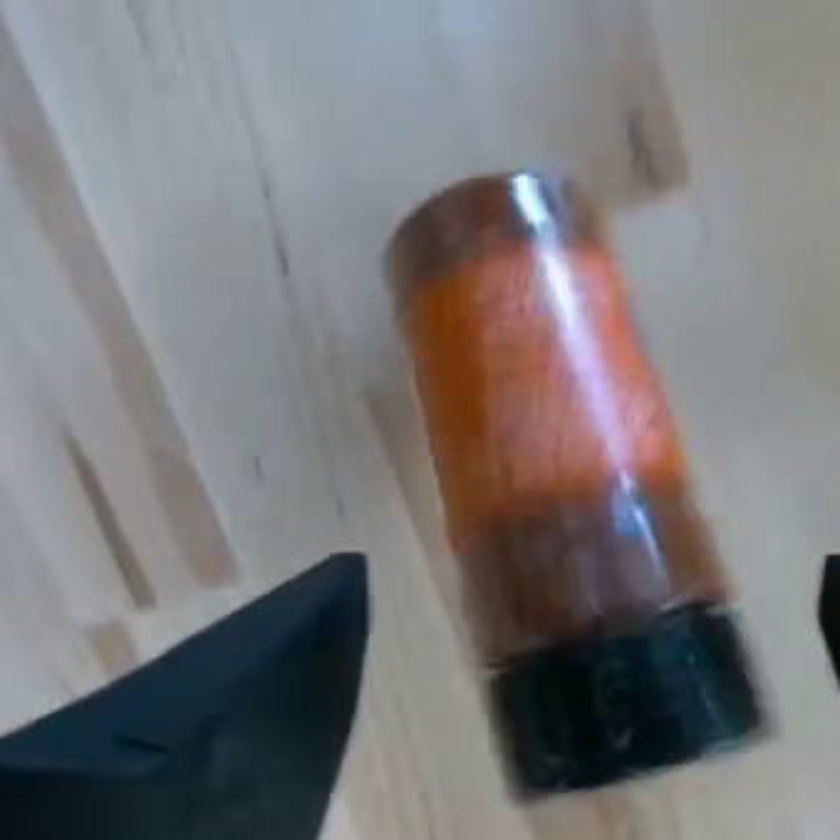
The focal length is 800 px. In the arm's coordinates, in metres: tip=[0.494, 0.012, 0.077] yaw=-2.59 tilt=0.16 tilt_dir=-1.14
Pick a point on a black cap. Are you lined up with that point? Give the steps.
Black cap: at (647, 727)
Where the gripper would land: (560, 452)
Offset right in the image ≈ 0.007 m
Offset up in the image ≈ -0.021 m
Image right, in the arm's axes = (cos(yaw), sin(yaw)) = (cos(-2.59), sin(-2.59)) = (-0.852, -0.524)
Image up, in the arm's axes = (-sin(yaw), cos(yaw)) = (0.524, -0.852)
Move = offset right · image right + offset up · image up = 0.007 · (-0.852, -0.524) + (-0.021) · (0.524, -0.852) = (-0.017, 0.014) m
Target = tip + move = (0.494, 0.012) + (-0.017, 0.014) = (0.477, 0.026) m
Distance to move = √((-0.017)² + 0.014²) = 0.022 m
Lined up (within 0.02 m)? 0.022 ≥ 0.02, so no
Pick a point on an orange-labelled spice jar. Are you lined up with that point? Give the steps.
Orange-labelled spice jar: at (494, 293)
Where the gripper would land: (560, 452)
Offset right in the image ≈ -0.015 m
Offset up in the image ≈ 0.039 m
Image right, in the arm's axes = (cos(yaw), sin(yaw)) = (cos(-2.59), sin(-2.59)) = (-0.852, -0.524)
Image up, in the arm's axes = (-sin(yaw), cos(yaw)) = (0.524, -0.852)
Move = offset right · image right + offset up · image up = -0.015 · (-0.852, -0.524) + 0.039 · (0.524, -0.852) = (0.033, -0.025) m
Target = tip + move = (0.494, 0.012) + (0.033, -0.025) = (0.527, -0.013) m
Distance to move = √(0.033² + (-0.025)²) = 0.041 m
Lined up (within 0.02 m)? 0.041 ≥ 0.02, so no
